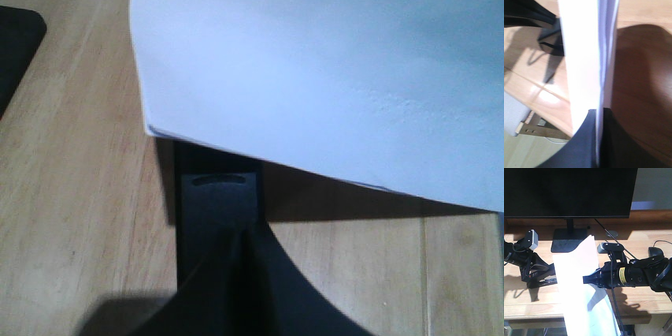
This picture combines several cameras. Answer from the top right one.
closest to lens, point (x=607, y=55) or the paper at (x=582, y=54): Point (x=607, y=55).
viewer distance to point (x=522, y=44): 16.4 inches.
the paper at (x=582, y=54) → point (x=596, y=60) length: 1.0 inches.
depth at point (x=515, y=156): 55.7 inches.
